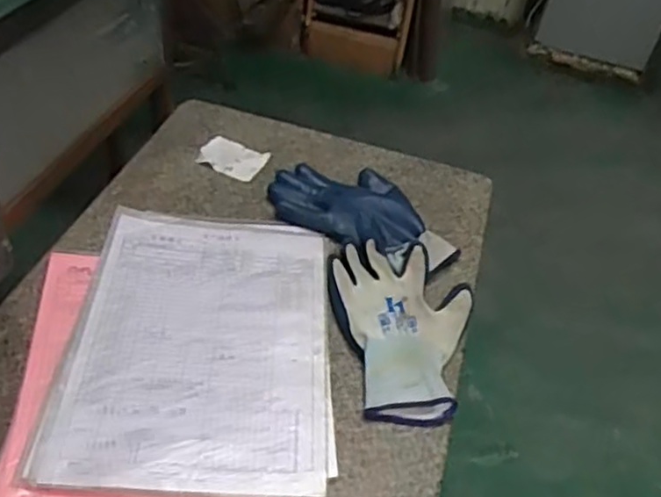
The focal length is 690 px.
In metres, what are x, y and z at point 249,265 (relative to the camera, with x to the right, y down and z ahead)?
(-0.081, 0.017, 0.686)

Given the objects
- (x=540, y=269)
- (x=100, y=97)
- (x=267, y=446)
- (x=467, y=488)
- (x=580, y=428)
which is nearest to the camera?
(x=267, y=446)

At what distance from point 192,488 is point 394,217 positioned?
377mm

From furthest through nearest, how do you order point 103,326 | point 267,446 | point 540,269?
point 540,269 → point 103,326 → point 267,446

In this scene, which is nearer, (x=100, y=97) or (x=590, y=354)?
(x=100, y=97)

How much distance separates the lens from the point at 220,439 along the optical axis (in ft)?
1.768

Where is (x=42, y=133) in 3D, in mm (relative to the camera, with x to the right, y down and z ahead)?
(-254, -101, 604)

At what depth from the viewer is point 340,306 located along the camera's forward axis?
0.655m

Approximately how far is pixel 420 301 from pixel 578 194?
1.356m

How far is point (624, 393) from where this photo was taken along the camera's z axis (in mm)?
1323

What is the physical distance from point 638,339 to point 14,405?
50.33 inches

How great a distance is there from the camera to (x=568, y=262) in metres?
1.616

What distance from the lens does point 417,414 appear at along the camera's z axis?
0.584 metres

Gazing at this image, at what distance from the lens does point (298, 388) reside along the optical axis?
57.9 centimetres

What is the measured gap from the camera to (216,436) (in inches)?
21.24

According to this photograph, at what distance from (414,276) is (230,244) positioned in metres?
0.190

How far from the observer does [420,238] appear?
0.737 meters

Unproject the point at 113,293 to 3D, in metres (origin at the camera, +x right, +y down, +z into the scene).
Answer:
(-0.201, 0.042, 0.632)

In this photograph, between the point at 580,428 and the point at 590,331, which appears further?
the point at 590,331

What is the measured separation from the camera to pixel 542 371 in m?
1.325

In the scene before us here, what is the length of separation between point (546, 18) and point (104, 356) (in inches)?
85.57

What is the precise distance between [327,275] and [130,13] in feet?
1.090

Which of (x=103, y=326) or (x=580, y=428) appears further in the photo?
(x=580, y=428)
